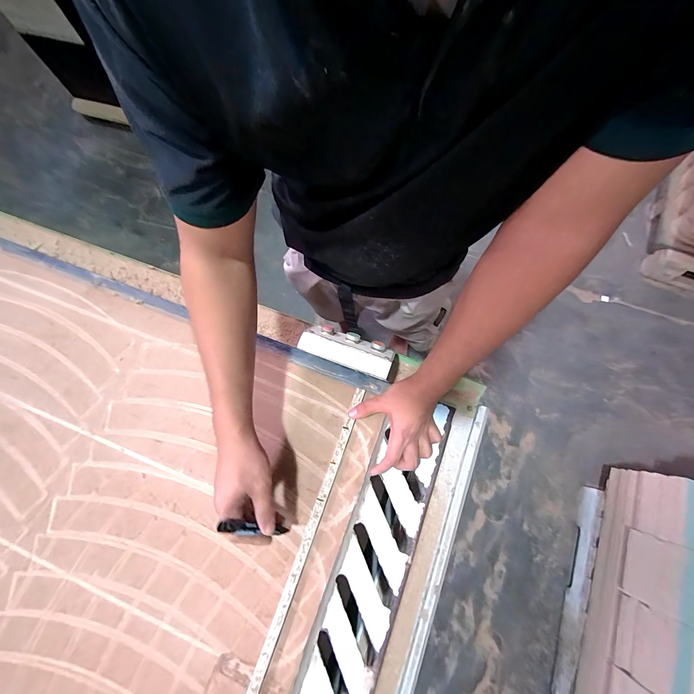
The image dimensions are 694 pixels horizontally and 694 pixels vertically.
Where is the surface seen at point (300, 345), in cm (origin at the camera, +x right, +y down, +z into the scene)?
(-9.1, -0.2, 59.7)

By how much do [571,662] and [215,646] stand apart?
134.9 cm

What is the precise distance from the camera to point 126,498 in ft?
1.667

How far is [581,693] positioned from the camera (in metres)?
0.988

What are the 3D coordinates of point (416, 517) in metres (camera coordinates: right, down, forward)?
(0.113, 0.279, 0.494)

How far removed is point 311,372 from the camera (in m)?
0.548

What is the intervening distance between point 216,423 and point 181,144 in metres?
0.320

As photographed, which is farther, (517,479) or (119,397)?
(517,479)

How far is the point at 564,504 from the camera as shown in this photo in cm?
125.0

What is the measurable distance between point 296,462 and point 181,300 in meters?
0.497

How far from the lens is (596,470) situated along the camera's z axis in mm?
1239

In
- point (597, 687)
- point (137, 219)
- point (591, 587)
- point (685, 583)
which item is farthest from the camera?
point (137, 219)

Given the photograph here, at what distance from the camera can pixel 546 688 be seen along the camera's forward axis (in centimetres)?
110.1

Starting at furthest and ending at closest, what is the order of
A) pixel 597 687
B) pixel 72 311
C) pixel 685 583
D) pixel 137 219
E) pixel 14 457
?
1. pixel 137 219
2. pixel 597 687
3. pixel 685 583
4. pixel 72 311
5. pixel 14 457

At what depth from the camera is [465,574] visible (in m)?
1.231

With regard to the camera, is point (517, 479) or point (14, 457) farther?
point (517, 479)

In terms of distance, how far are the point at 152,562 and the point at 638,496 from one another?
141.4 centimetres

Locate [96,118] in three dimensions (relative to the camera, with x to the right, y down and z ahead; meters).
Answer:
(-1.459, -1.330, 1.757)

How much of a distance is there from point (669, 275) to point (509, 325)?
1.692 meters

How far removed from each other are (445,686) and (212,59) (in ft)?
5.880

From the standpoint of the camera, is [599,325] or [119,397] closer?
[119,397]

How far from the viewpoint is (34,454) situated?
0.520 metres

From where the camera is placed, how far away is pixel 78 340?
0.595 meters
